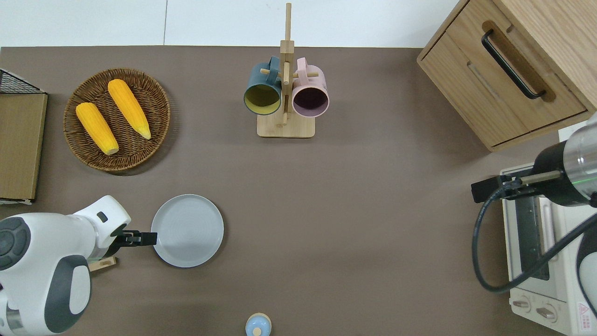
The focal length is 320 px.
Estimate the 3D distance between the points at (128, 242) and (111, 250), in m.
0.047
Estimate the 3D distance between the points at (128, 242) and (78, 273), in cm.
18.0
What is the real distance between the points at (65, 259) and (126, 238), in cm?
18.7
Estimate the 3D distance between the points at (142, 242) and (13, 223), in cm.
25.2
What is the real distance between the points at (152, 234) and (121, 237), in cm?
6.7
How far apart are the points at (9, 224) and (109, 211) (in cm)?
15.5
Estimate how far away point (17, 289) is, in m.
0.426
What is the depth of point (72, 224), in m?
0.508
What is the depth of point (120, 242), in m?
0.641
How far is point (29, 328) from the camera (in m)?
0.437
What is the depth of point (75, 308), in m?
0.478
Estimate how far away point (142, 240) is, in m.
0.666
